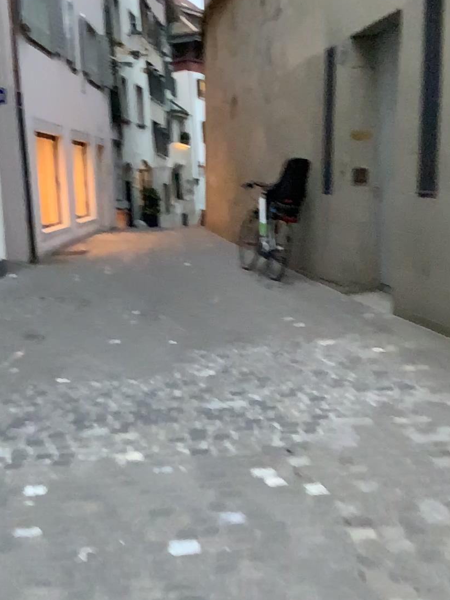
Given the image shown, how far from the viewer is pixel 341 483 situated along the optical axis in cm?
358

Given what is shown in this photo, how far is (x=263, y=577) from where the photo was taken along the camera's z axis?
279 cm

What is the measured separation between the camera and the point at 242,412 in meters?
4.73

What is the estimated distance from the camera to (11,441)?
4.50m

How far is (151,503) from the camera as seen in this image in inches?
138

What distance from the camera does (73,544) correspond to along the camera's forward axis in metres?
3.16

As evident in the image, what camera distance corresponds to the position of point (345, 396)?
192 inches

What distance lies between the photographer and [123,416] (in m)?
4.84
